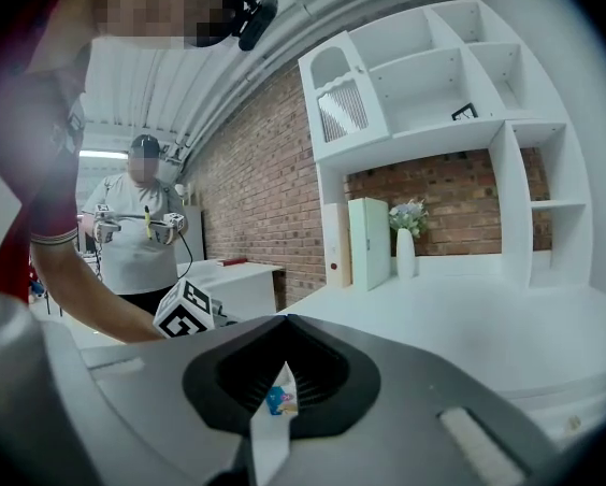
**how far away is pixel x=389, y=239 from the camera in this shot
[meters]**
0.678 meters

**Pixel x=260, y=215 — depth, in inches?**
54.6 inches

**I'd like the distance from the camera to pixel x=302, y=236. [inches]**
44.3 inches

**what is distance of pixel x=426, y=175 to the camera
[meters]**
0.643 meters

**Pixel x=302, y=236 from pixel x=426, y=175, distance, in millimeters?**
805 millimeters

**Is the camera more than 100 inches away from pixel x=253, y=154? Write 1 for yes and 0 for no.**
0

